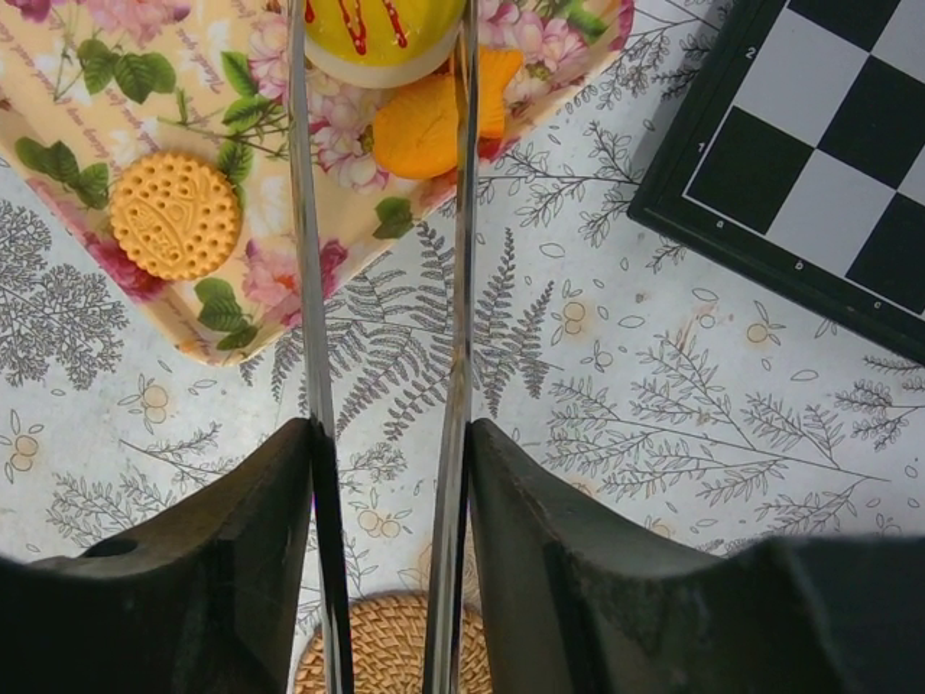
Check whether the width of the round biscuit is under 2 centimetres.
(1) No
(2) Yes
(1) No
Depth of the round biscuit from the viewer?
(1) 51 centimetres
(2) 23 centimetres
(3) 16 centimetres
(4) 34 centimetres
(2) 23 centimetres
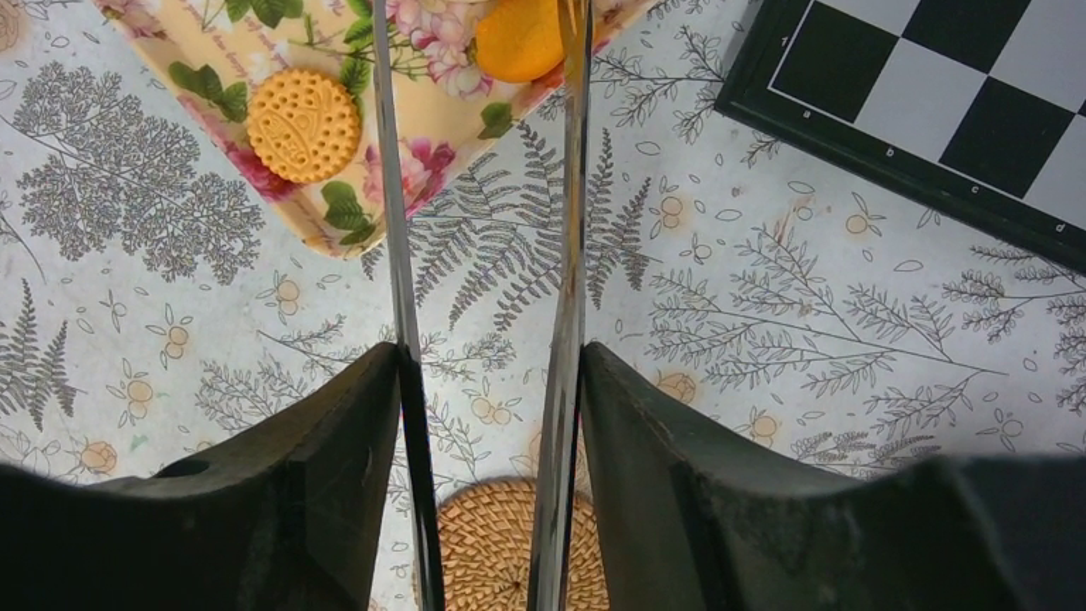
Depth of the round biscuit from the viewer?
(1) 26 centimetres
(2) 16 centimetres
(1) 26 centimetres
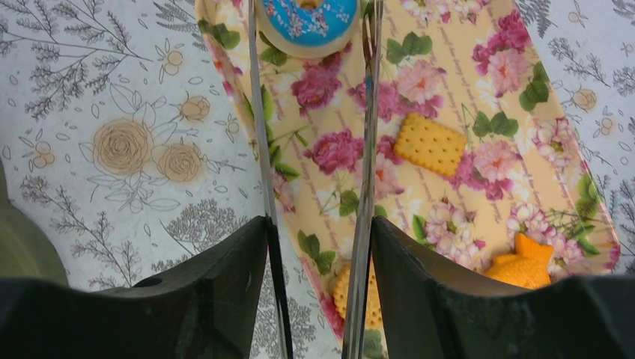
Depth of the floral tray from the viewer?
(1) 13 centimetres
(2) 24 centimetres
(2) 24 centimetres
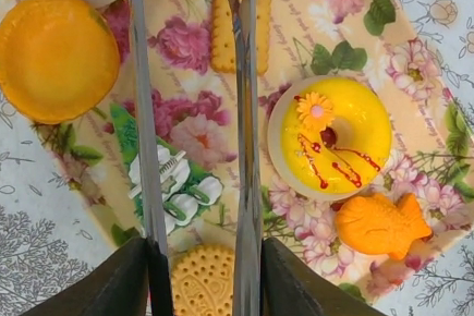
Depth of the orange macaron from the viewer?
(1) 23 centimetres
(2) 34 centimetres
(1) 23 centimetres
